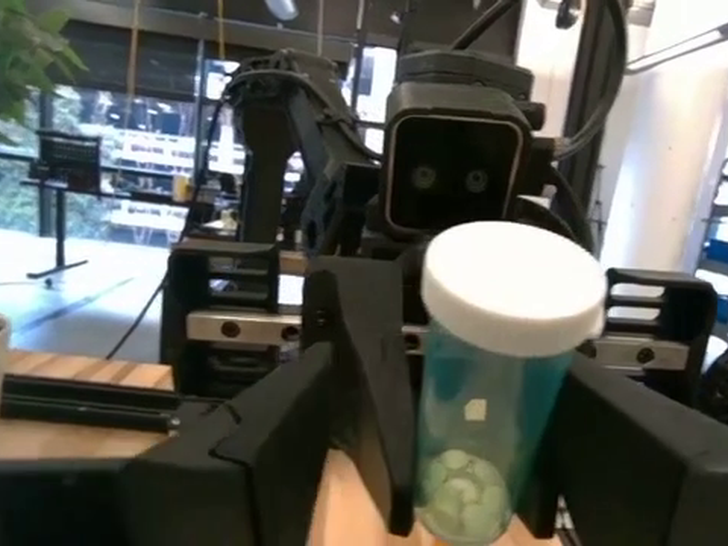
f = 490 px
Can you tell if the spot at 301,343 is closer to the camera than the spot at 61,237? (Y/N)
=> Y
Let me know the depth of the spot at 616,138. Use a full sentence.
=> The distance from the camera to the spot at 616,138 is 393 centimeters.
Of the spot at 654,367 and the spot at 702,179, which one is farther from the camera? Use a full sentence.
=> Comparing how far the spot at 702,179 and the spot at 654,367 are from the camera, the farther is the spot at 702,179.
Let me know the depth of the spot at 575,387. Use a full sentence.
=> The spot at 575,387 appears at a camera distance of 8 centimeters.
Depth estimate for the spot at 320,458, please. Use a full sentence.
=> The distance between the lens and the spot at 320,458 is 9 centimeters.
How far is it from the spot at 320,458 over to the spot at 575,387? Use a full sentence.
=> The segment joining the spot at 320,458 and the spot at 575,387 has a length of 5 centimeters.
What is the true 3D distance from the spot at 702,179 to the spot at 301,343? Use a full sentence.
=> The 3D distance between the spot at 702,179 and the spot at 301,343 comes to 445 centimeters.
